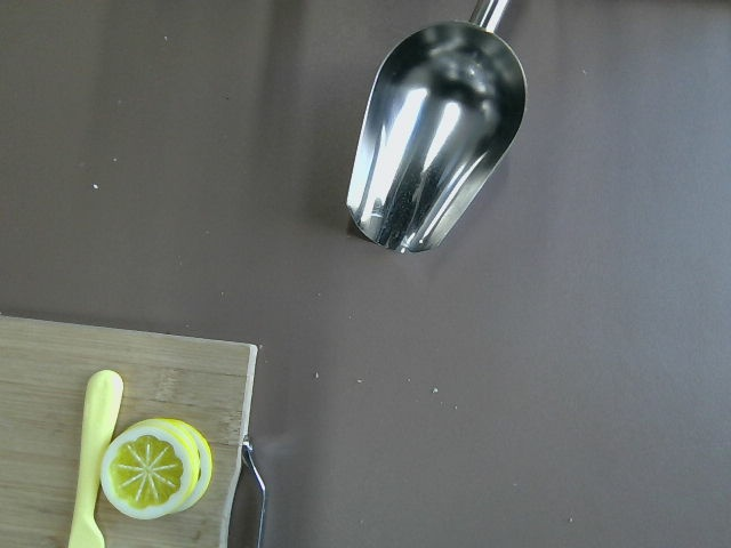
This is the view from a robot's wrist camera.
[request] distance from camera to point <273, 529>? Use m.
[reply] Roughly 0.347 m.
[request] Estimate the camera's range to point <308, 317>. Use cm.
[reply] Roughly 35.9 cm.
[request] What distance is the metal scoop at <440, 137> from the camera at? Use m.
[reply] Roughly 0.342 m.
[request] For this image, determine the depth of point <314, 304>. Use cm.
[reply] Roughly 36.0 cm.
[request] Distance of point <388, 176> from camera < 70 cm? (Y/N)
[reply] Y.
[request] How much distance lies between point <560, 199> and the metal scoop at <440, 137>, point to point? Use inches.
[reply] Roughly 3.7 in.
